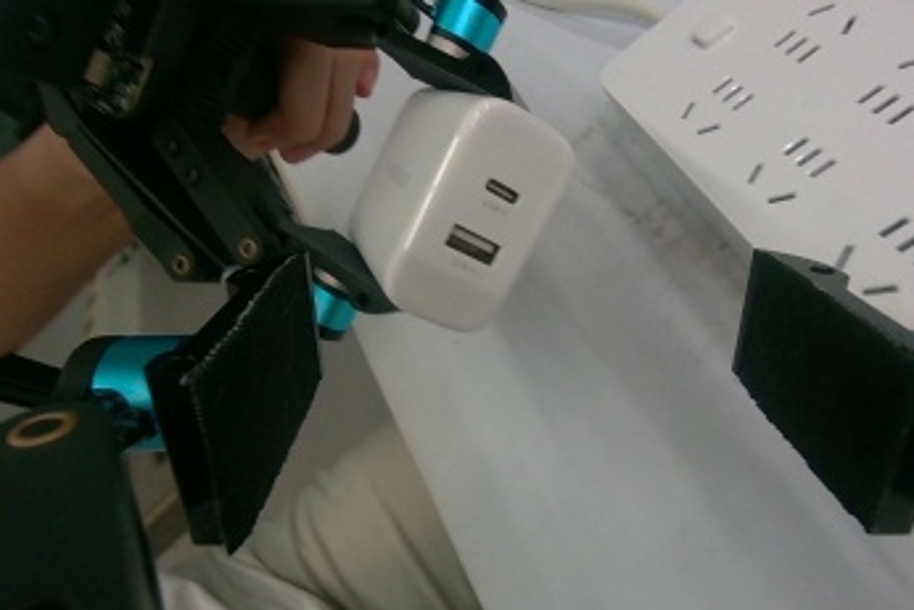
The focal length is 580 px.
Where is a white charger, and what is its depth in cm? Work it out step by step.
Position in the image: (474, 165)
Edge pixels: (402, 310), (506, 102)
Apparent size = sqrt((506 - 402)^2 + (310 - 102)^2) = 233 px
Real size ≈ 4.8 cm
Depth = focal length * real size / apparent size = 580 * 4.8 / 233 = 11.9 cm
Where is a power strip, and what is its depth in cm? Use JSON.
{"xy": [843, 112], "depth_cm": 18.0}
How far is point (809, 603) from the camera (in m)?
0.156
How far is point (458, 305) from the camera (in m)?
0.127
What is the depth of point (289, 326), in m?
0.099
